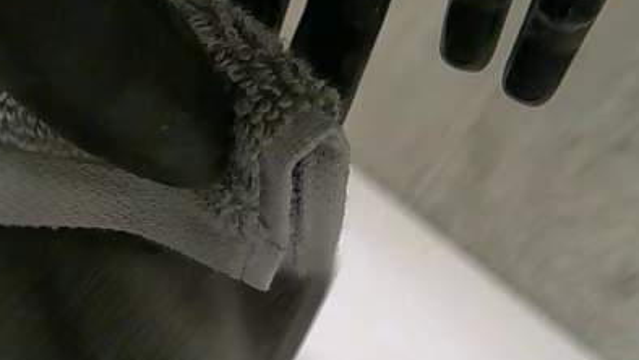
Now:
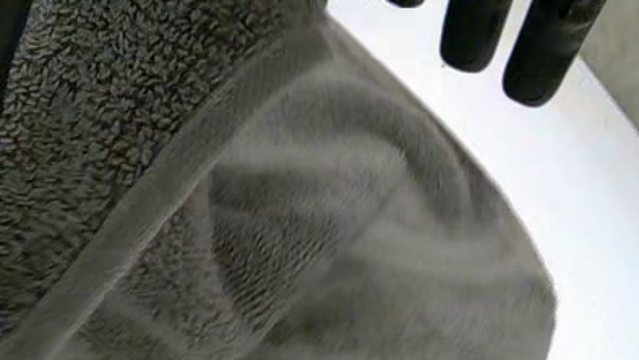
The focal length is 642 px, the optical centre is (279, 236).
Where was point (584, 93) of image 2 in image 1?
[396, 224]
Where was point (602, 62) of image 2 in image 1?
[402, 190]
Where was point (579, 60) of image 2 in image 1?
[381, 193]
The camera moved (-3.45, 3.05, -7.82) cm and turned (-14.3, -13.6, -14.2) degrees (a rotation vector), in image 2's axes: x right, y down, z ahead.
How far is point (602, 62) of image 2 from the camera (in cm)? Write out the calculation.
Match in image 1: (402, 190)
Lens distortion: small
Without the rotation = (402, 190) rotated by (14.3, 13.6, 14.2) degrees = (611, 70)
Shift in x = 611 - 602 = 9 px, too small to triangulate
Depth by eye ≈ 68.7 cm
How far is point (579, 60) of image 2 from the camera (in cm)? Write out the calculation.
Match in image 1: (381, 193)
Lens distortion: small
Without the rotation = (381, 193) rotated by (14.3, 13.6, 14.2) degrees = (585, 68)
Shift in y = 68 - 60 = 8 px, too small to triangulate
Depth by eye ≈ 69.5 cm
